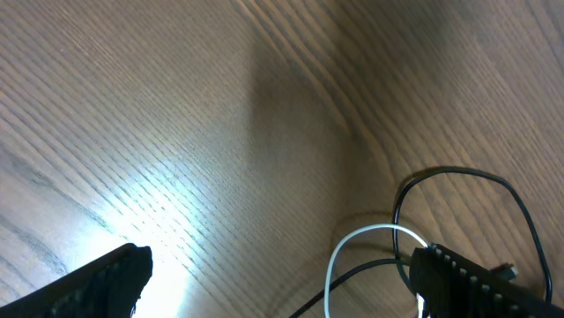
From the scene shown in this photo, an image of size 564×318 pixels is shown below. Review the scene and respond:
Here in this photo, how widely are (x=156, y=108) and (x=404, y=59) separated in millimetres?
209

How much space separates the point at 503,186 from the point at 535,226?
0.058 m

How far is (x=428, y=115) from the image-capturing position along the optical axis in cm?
25.4

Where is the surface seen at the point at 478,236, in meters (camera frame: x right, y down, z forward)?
(0.189, 0.075, 0.275)

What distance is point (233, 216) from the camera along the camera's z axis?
9.37 inches

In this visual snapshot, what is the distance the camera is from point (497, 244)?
279mm

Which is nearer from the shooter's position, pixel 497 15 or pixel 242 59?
pixel 242 59

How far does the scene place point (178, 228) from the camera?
0.232 meters

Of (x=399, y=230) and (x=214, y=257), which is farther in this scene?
(x=399, y=230)

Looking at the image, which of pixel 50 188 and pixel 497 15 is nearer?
pixel 50 188

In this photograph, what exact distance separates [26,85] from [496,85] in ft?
1.267

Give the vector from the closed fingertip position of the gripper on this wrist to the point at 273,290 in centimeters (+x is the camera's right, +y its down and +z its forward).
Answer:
(-0.8, 8.1, 15.5)

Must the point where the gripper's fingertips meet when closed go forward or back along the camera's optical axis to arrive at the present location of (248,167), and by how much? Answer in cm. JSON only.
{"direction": "forward", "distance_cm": 14.0}

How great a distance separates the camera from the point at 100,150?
0.217 metres

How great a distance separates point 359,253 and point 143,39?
25.0 cm

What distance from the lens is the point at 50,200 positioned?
8.50 inches

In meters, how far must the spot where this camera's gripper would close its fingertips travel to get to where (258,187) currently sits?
0.145

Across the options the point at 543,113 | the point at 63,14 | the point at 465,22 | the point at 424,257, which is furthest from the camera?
the point at 543,113

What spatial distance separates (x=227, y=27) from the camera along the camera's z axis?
221mm

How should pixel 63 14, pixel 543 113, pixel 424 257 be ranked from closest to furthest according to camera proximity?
pixel 424 257, pixel 63 14, pixel 543 113

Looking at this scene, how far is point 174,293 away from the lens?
23.8 cm

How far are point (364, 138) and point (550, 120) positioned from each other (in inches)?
7.49

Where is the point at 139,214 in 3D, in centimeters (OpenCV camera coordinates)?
(-11.5, 4.4, 22.7)

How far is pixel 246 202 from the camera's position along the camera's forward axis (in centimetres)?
23.8

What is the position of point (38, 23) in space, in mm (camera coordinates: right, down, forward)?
(-175, -97, 202)

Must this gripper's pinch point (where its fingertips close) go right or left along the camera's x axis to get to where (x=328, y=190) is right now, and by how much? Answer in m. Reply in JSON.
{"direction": "right", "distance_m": 0.039}

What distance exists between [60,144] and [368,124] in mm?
244
